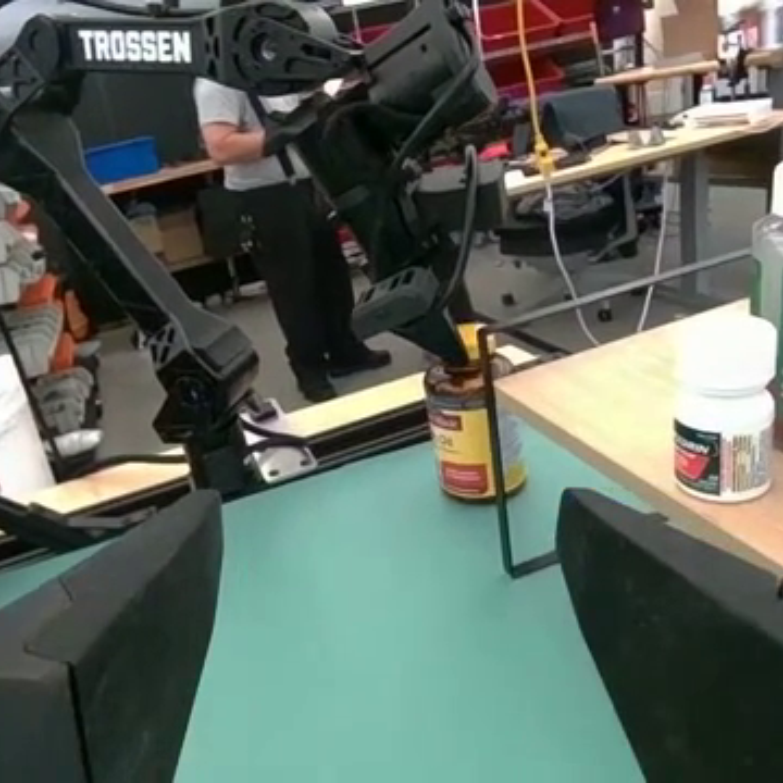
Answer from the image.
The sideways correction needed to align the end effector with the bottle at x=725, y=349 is 13.6 centimeters right.
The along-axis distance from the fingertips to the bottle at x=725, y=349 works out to 14.7 centimeters.
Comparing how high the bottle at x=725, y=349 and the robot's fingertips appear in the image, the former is higher.
